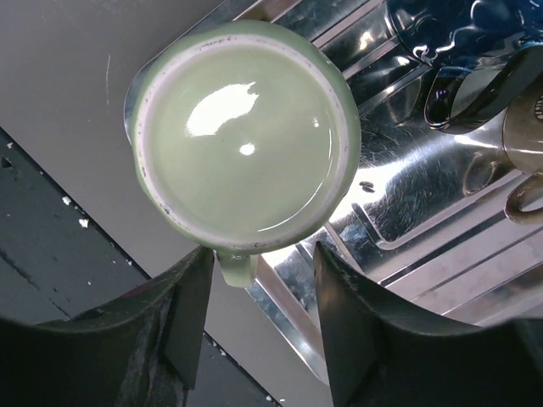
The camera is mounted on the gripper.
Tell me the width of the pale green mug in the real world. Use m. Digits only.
0.08

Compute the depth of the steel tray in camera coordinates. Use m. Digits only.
0.21

